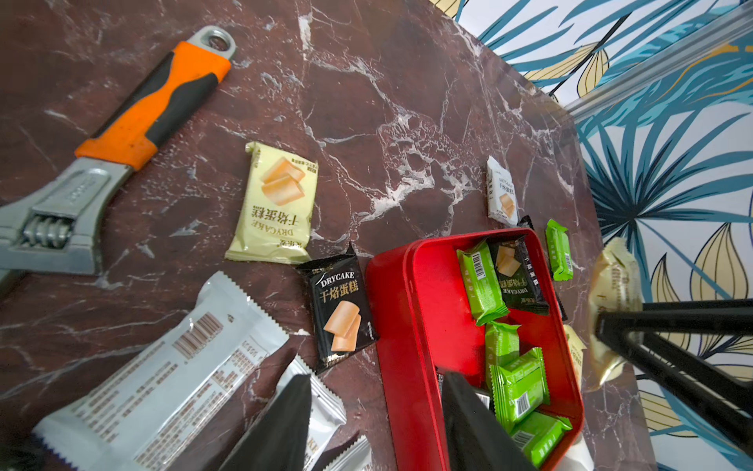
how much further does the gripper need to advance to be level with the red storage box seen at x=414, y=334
~6.4cm.
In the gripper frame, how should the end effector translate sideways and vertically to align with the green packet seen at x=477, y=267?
Right: 10.7cm; down: 6.7cm.
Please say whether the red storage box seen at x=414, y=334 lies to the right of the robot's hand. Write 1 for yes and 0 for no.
1
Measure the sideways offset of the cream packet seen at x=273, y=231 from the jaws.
Left: 6.7cm.
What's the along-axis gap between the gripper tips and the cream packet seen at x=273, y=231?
~9.4cm.
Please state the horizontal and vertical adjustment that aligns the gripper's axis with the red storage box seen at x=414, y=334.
Right: 2.5cm; down: 4.5cm.
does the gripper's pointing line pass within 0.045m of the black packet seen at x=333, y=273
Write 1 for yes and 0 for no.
1
